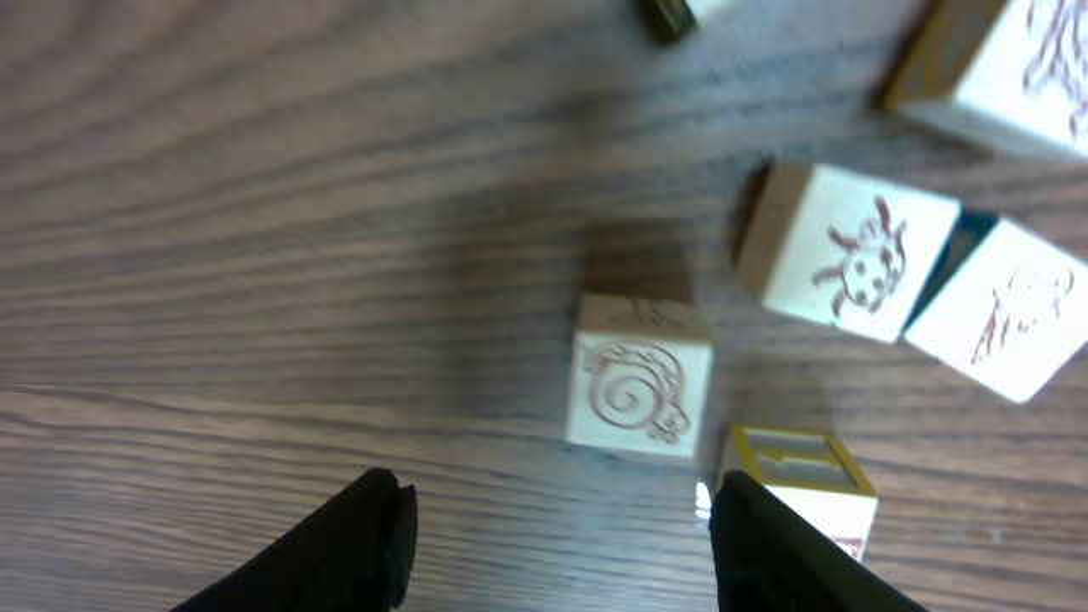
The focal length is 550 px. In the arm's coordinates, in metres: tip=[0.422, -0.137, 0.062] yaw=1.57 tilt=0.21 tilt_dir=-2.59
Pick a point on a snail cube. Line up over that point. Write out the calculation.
Snail cube: pixel (643, 345)
Where the gripper would land: (558, 411)
Gap right in the picture ≈ 0.019 m
Gap up in the picture ≈ 0.017 m
Picture right, in the arm's axes = (cos(yaw), sin(yaw)) = (cos(1.57), sin(1.57)) = (0.001, 1.000)
Picture up, in the arm's axes = (-sin(yaw), cos(yaw)) = (-1.000, 0.001)
Move = gap right × picture right + gap up × picture up = 0.019 × (0.001, 1.000) + 0.017 × (-1.000, 0.001) = (-0.017, 0.019) m
New position = tip + move = (0.422, -0.137) + (-0.017, 0.019) = (0.405, -0.118) m
Length of the move = √((-0.017)² + 0.019²) = 0.025 m
Lined up before the move (within 0.02 m)? 0.025 ≥ 0.02, so no
